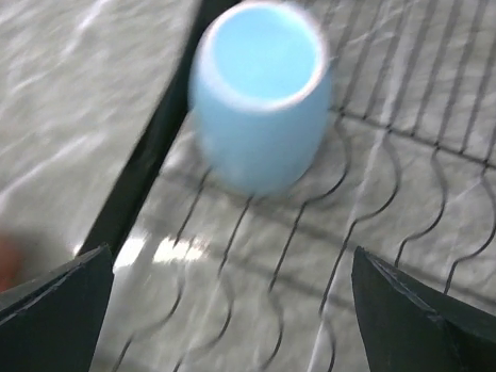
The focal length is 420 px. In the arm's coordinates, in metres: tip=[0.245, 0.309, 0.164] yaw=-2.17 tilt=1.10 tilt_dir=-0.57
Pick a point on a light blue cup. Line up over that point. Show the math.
Light blue cup: pixel (261, 75)
Spot straight below the gripper: (251, 283)
Error right in the image ≈ 0.011 m
Error up in the image ≈ 0.086 m
Image right, in the arm's axes = (cos(yaw), sin(yaw)) = (cos(-2.17), sin(-2.17)) = (-0.564, -0.826)
Image up, in the arm's axes = (-sin(yaw), cos(yaw)) = (0.826, -0.564)
Move = error right × image right + error up × image up = 0.011 × (-0.564, -0.826) + 0.086 × (0.826, -0.564) = (0.065, -0.058) m
Goal = tip + move = (0.245, 0.309) + (0.065, -0.058) = (0.310, 0.251) m
Distance to move = √(0.065² + (-0.058)²) = 0.087 m
Lined up to begin with (within 0.02 m)? 0.087 ≥ 0.02, so no
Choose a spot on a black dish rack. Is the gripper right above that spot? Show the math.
Black dish rack: pixel (433, 107)
Spot straight below the gripper: (251, 283)
Error right in the image ≈ 0.142 m
Error up in the image ≈ 0.134 m
Image right, in the arm's axes = (cos(yaw), sin(yaw)) = (cos(-2.17), sin(-2.17)) = (-0.564, -0.826)
Image up, in the arm's axes = (-sin(yaw), cos(yaw)) = (0.826, -0.564)
Move = error right × image right + error up × image up = 0.142 × (-0.564, -0.826) + 0.134 × (0.826, -0.564) = (0.031, -0.193) m
Goal = tip + move = (0.245, 0.309) + (0.031, -0.193) = (0.276, 0.116) m
Distance to move = √(0.031² + (-0.193)²) = 0.195 m
Lined up (within 0.02 m)? 0.195 ≥ 0.02, so no
